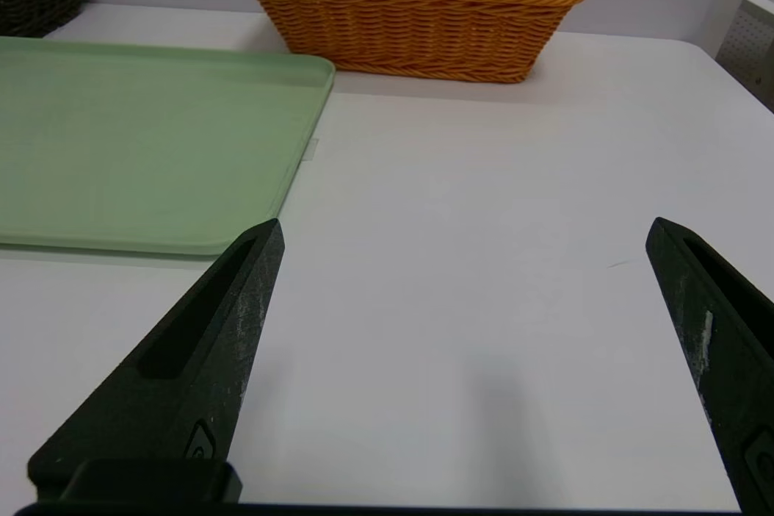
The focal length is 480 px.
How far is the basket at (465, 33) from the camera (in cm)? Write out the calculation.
Real size ~ 23.6 cm
Opposite edges: (281, 34), (551, 34)
Size in pixels = 551 - 281 = 270 px
Distance from the camera = focal length * real size / size in pixels = 480 * 23.6 / 270 = 42.0 cm
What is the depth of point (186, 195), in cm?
29.3
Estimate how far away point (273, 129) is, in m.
0.356
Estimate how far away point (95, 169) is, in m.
0.308
